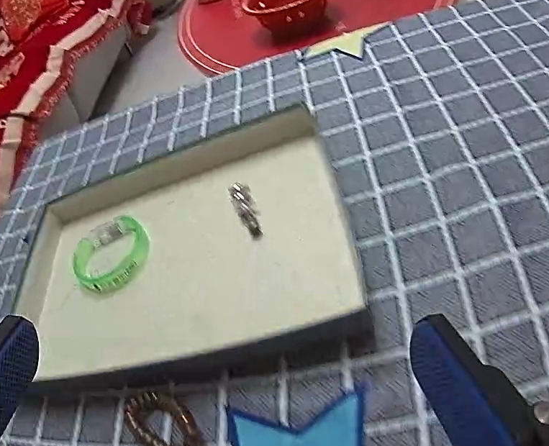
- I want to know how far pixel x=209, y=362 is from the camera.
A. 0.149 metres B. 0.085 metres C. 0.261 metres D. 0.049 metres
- C
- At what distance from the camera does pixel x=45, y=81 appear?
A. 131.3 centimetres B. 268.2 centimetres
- A
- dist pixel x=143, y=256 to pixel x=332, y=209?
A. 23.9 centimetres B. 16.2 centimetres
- B
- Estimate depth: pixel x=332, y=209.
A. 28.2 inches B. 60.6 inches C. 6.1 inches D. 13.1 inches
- D
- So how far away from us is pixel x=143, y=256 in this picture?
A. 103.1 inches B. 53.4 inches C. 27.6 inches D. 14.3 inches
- D
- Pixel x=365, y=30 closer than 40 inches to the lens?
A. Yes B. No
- A
